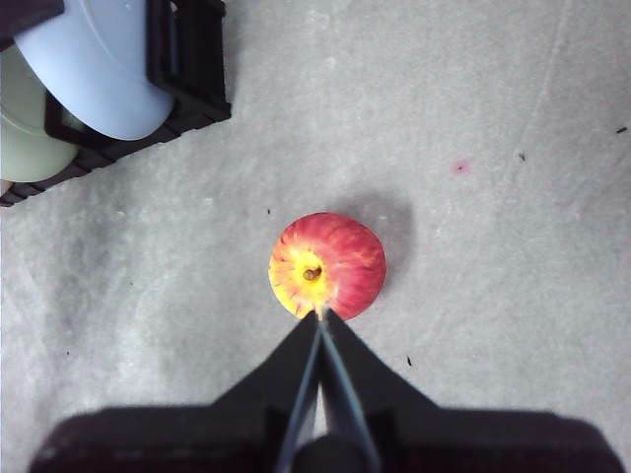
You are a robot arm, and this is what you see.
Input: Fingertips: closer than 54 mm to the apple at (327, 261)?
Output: no
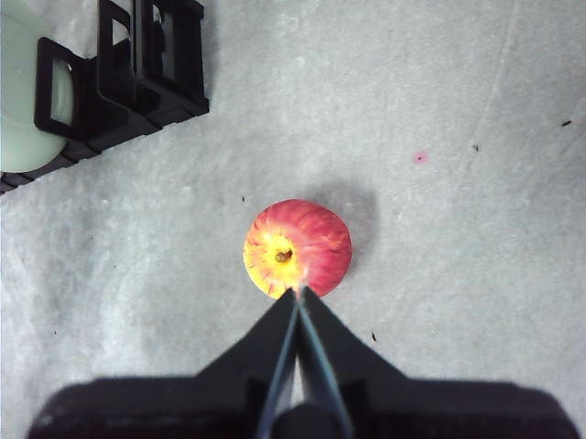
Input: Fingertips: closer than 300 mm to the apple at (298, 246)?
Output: yes
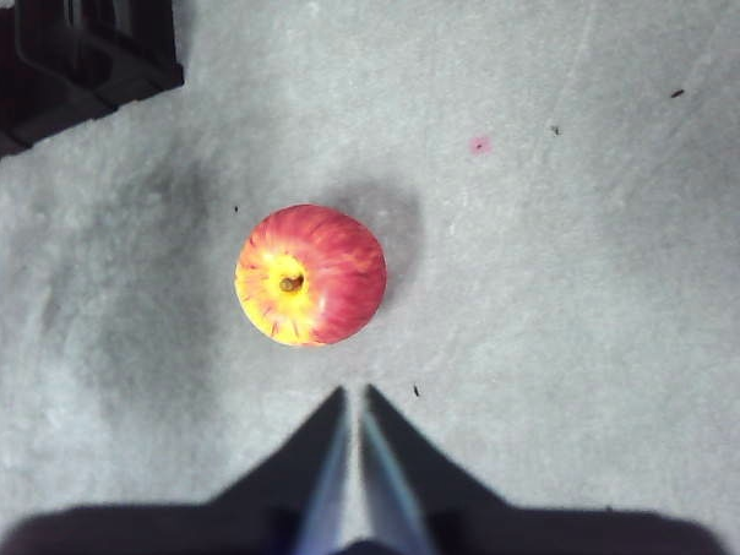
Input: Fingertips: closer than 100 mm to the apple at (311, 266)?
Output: no
